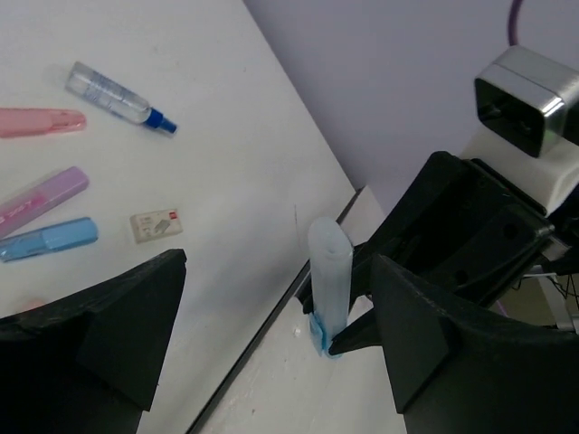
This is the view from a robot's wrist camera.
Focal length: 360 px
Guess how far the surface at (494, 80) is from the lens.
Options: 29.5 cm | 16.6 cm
16.6 cm
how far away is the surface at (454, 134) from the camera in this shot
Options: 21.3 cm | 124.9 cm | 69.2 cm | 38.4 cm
69.2 cm
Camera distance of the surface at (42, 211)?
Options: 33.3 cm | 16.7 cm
33.3 cm
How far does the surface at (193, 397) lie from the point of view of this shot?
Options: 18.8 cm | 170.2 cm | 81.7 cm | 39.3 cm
39.3 cm
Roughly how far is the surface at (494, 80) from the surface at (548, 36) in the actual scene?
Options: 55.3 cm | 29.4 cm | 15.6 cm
55.3 cm
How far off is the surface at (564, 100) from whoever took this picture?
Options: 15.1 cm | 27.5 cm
15.1 cm
